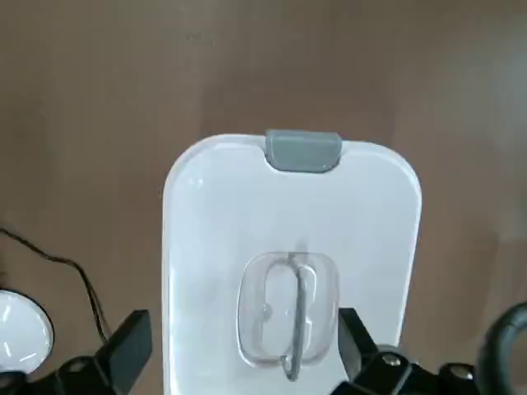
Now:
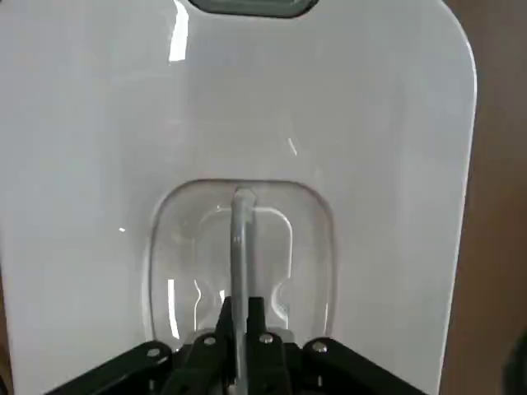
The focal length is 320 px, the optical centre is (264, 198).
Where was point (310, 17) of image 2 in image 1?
[331, 173]
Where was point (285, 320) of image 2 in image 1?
[309, 324]
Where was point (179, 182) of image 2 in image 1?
[257, 253]
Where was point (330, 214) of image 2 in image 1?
[336, 269]
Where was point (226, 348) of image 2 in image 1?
on the gripper
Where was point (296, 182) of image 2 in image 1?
[318, 252]
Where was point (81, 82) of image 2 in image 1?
[210, 205]
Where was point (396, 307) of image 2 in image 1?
[371, 318]
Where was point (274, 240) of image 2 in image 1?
[305, 282]
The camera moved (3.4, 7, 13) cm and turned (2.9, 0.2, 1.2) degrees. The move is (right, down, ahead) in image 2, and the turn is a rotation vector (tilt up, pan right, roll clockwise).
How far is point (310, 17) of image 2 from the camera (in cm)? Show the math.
Match in image 1: (331, 173)
Lens distortion: small
Without the rotation = (331, 173) rotated by (-2.9, -0.2, -1.2) degrees = (329, 188)
Disparity in y = 188 − 17 = 171 px
Pixels from centre = 188 − 198 = -10 px
Depth = (focal length × move down − pixels from centre × move ahead) / disparity = (320 × 7 − (-10) × 13) / 171 = (2240 − (-130)) / 171 = 2370 / 171 = 13.9 cm
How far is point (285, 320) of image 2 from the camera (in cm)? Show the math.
Match in image 1: (309, 324)
Lens distortion: small
Without the rotation = (309, 324) rotated by (-2.9, -0.2, -1.2) degrees = (312, 342)
Disparity in x = 312 − 285 = 27 px
Pixels from centre = 312 − 264 = 48 px
Depth = (focal length × move right − pixels from centre × move ahead) / disparity = (320 × 3.4 − 48 × 13) / 27 = (1088 − 624) / 27 = 464 / 27 = 17.2 cm
